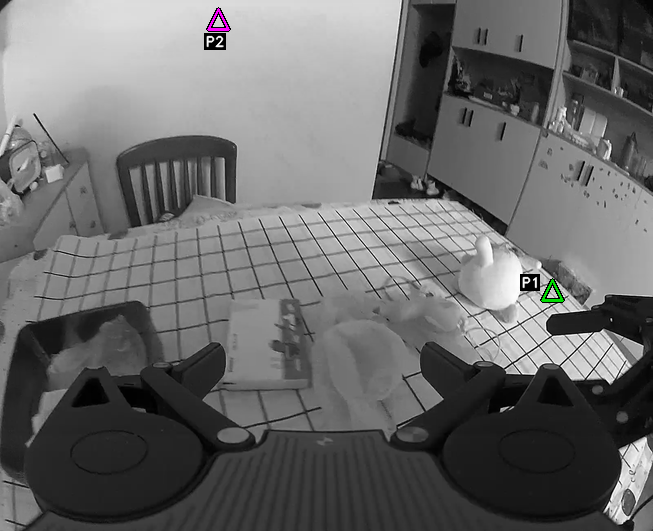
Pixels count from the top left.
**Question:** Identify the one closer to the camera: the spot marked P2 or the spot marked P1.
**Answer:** The spot marked P1.

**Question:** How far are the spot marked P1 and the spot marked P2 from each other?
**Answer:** Around 124.9 centimeters.

